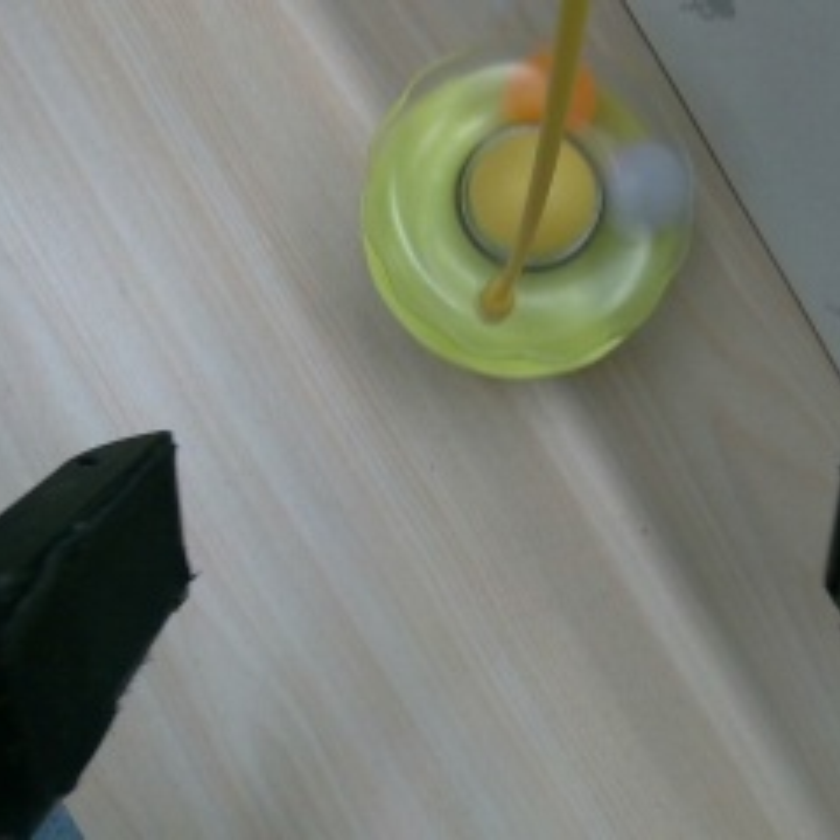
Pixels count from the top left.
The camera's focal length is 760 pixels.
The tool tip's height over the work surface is 13.1 centimetres.
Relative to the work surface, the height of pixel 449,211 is 5.6 centimetres.
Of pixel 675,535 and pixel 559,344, pixel 559,344 is higher.
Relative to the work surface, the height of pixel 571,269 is 5.3 centimetres.
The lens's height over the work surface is 24.3 centimetres.
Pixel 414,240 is 5.4 centimetres above the work surface.
